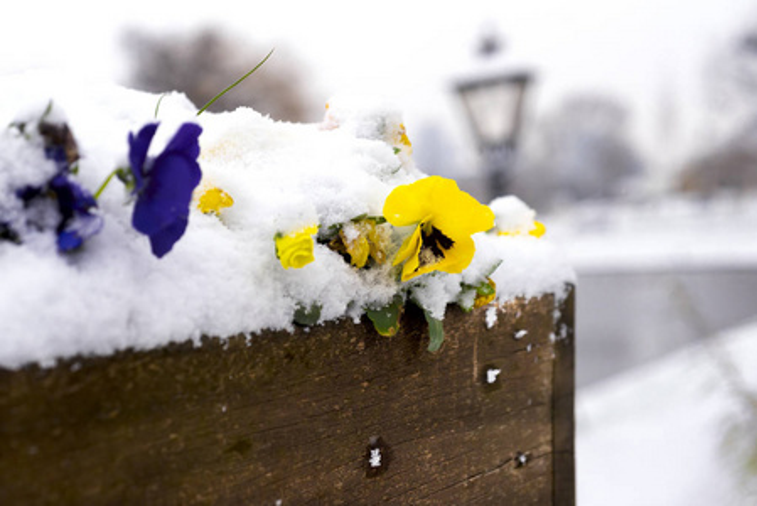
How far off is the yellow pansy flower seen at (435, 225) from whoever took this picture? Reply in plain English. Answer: The z-distance from the camera to the yellow pansy flower seen at (435, 225) is 42.6 centimeters.
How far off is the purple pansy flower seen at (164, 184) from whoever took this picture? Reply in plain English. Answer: The z-distance from the camera to the purple pansy flower seen at (164, 184) is 34.5 centimeters.
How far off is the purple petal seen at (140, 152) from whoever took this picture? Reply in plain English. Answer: The z-distance from the camera to the purple petal seen at (140, 152) is 34.1 centimeters.
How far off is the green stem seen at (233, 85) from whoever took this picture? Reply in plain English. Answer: The z-distance from the camera to the green stem seen at (233, 85) is 41.7 centimeters.
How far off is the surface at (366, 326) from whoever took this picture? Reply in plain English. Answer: The z-distance from the camera to the surface at (366, 326) is 42.8 centimeters.
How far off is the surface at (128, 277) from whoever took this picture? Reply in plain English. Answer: The z-distance from the camera to the surface at (128, 277) is 34.4 centimeters.
